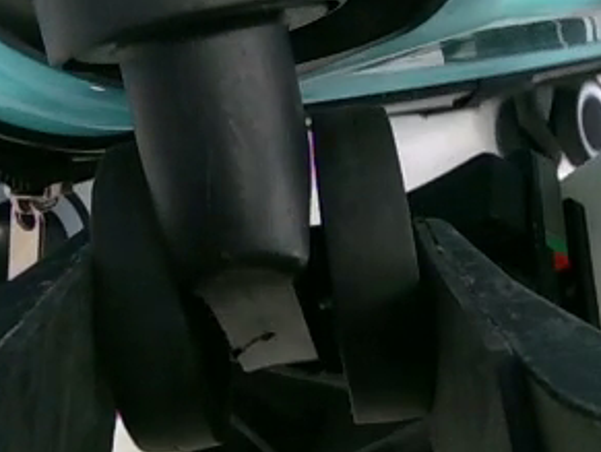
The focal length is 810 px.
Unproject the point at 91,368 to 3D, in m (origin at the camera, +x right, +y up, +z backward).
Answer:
(-0.030, -0.020, -0.120)

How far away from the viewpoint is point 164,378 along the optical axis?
0.382 ft

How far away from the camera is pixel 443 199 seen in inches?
7.60

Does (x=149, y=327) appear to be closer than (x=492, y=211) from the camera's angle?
Yes

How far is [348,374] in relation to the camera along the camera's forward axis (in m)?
0.122

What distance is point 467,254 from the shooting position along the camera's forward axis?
0.401 ft

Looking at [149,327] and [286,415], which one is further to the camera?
[286,415]

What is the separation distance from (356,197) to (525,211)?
0.078m

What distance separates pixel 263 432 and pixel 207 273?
110 mm

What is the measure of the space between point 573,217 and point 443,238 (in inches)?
2.90

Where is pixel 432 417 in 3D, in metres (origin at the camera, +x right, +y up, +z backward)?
(0.022, -0.031, -0.135)

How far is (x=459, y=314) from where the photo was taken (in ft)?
0.348

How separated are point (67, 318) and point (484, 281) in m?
0.055

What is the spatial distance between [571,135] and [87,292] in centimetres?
43.1

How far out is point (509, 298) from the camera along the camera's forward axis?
10.3 cm

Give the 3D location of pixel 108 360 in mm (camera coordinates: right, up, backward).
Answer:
(-28, -19, -120)

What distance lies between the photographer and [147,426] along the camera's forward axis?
4.70 inches

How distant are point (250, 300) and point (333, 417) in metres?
0.099

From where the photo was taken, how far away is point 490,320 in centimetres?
9.7

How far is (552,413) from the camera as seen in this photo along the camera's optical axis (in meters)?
0.069
